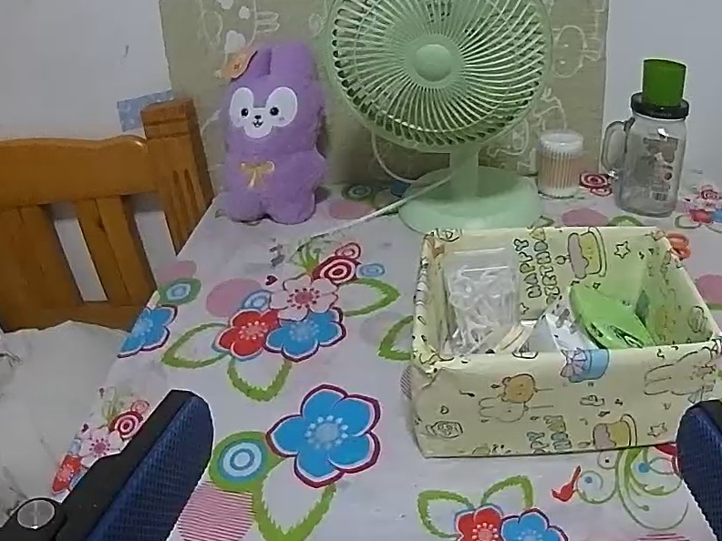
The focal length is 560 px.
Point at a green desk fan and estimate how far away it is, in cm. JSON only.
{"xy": [437, 36], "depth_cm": 47.6}
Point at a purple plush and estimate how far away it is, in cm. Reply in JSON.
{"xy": [275, 164], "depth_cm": 64.4}
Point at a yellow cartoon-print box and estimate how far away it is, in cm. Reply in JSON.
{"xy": [543, 403], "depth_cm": 32.7}
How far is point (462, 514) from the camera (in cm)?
32.7
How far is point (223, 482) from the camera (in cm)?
34.7
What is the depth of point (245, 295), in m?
0.54
